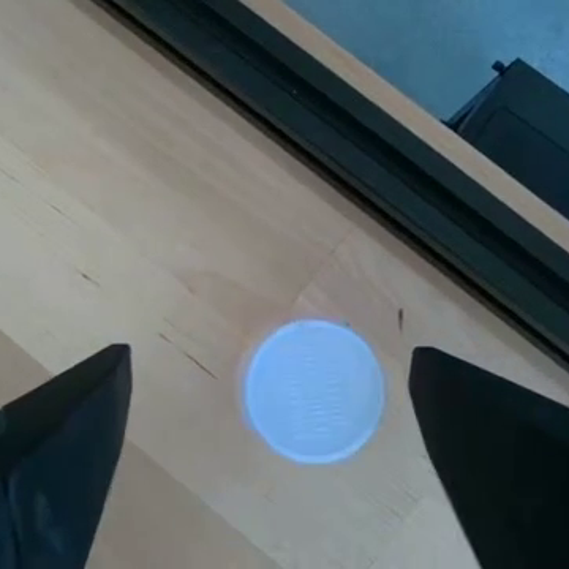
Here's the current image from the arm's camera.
how far sideways is the white cap from the tool tip -> 0.6 cm right
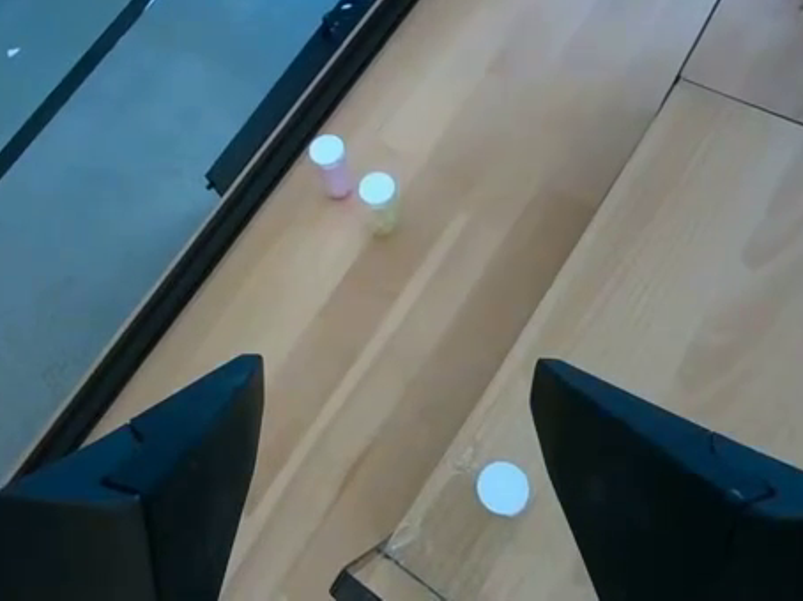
how far sideways is the tiny white-capped pale medicine bottle at (326, 151) from the tool tip -> 2.8 cm left
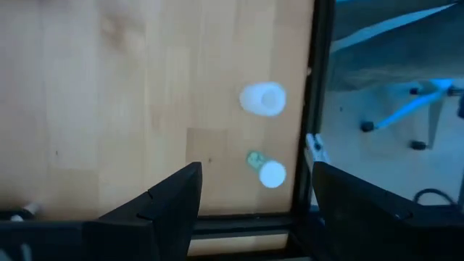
how far sideways is the white cap at (272, 173) from the tool tip -> 2.8 cm right
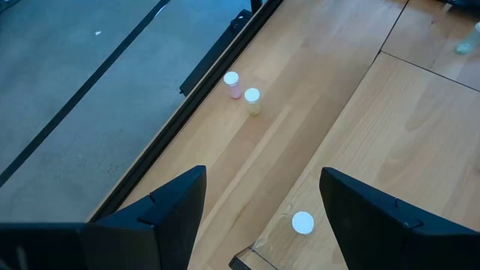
how far sideways is the tiny white-capped pale medicine bottle at (230, 78) from the tool tip -> 3.3 cm left
